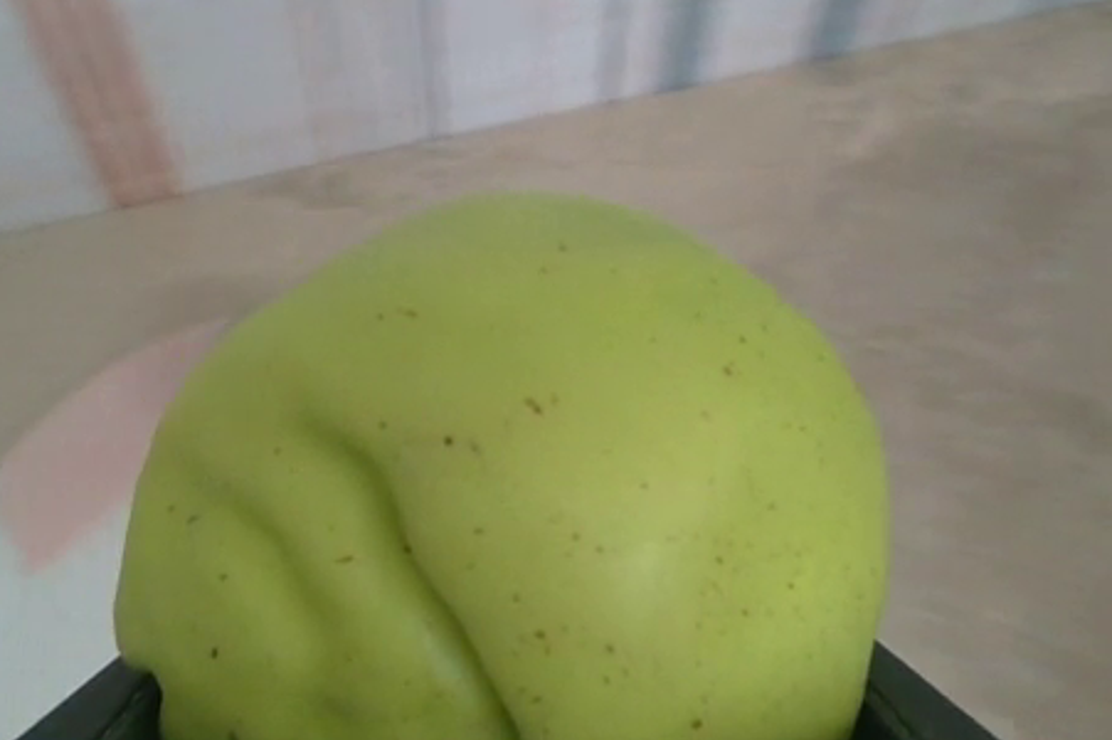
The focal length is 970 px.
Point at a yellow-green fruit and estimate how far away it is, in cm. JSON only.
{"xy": [514, 546], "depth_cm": 6.8}
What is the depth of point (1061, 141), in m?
0.47
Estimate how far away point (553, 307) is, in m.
0.08
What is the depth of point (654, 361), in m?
0.07
